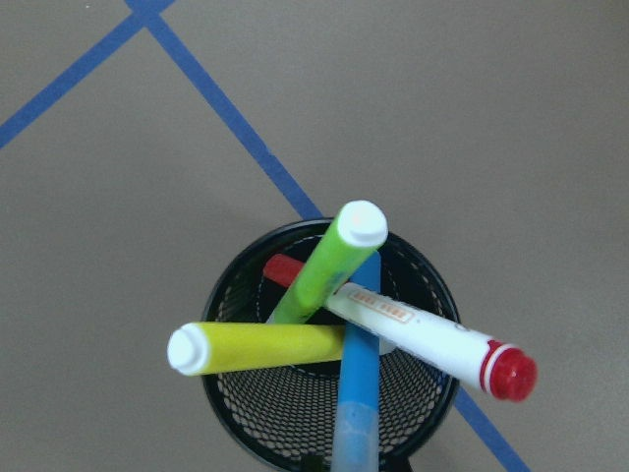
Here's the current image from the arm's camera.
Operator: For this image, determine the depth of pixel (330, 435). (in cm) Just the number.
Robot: 18.0
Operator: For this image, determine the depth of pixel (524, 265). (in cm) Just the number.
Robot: 24.7
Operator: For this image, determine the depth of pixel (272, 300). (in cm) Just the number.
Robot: 24.3
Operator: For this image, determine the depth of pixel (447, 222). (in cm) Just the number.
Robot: 24.8
